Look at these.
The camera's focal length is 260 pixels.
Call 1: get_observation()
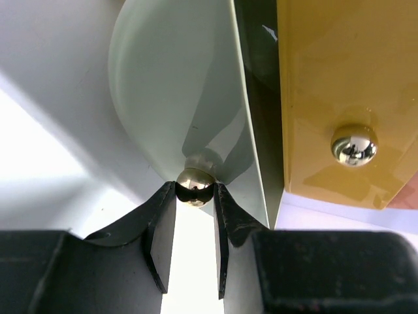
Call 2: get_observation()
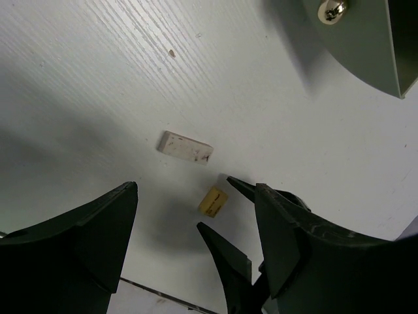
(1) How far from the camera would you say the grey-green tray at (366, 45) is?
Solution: 22.1 centimeters
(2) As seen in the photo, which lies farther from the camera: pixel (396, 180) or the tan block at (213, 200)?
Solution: Pixel (396, 180)
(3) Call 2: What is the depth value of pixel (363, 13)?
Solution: 19.8 centimeters
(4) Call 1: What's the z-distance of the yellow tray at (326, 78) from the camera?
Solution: 12.1 centimeters
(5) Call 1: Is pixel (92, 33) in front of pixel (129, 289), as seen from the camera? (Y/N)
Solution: N
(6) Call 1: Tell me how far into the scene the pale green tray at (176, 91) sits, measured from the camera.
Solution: 11.6 centimeters
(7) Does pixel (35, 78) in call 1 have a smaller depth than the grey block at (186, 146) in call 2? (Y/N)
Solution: Y
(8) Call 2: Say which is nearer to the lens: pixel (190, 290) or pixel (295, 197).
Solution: Pixel (295, 197)
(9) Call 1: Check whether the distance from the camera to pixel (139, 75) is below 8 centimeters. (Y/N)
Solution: N
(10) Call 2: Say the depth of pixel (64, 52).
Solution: 18.1 centimeters
